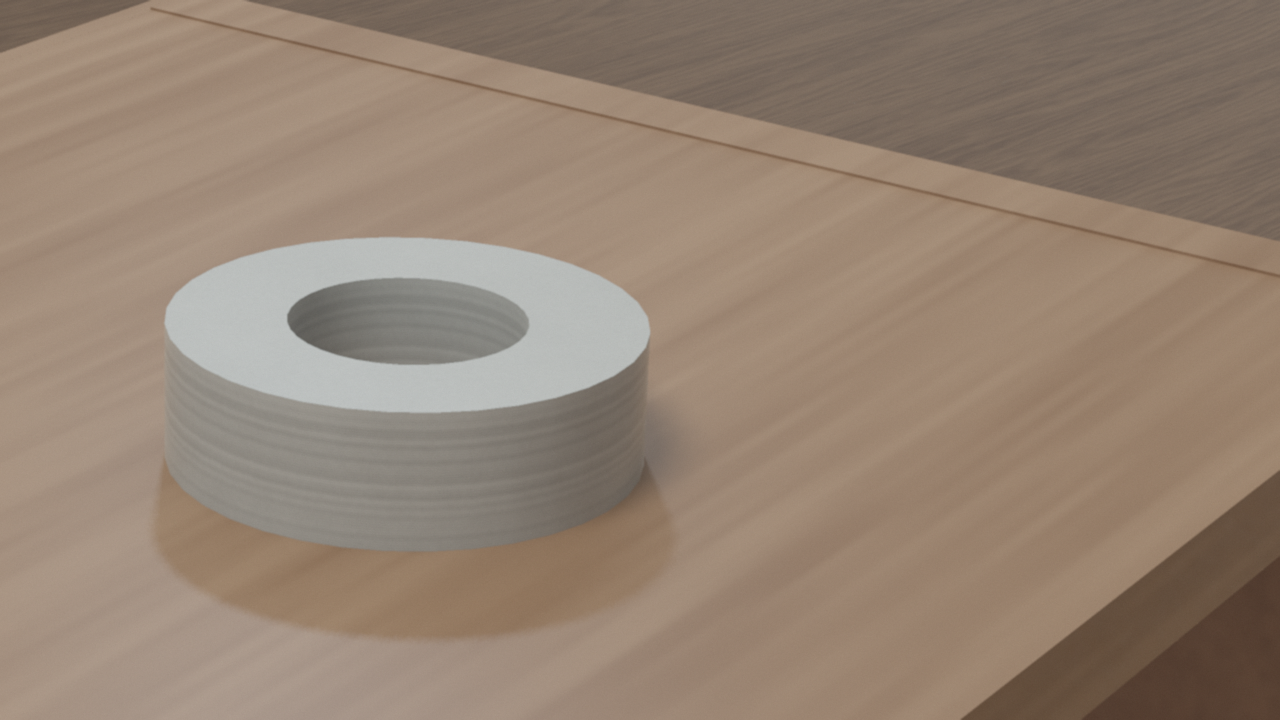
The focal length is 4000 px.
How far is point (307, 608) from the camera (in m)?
0.488
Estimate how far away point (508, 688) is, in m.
0.470
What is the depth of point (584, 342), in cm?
52.3
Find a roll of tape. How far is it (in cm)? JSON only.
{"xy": [405, 427], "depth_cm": 49.8}
